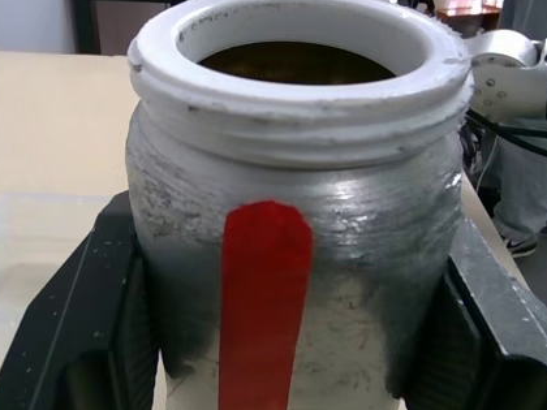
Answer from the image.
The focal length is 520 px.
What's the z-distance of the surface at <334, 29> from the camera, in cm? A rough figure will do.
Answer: 7 cm
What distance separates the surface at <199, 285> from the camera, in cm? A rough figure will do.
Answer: 6 cm
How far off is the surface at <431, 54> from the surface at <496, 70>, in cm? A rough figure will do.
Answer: 33 cm
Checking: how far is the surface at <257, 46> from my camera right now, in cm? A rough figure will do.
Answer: 7 cm
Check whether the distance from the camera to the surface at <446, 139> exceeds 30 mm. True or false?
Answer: True
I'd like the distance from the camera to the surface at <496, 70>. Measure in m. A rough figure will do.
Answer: 0.35 m
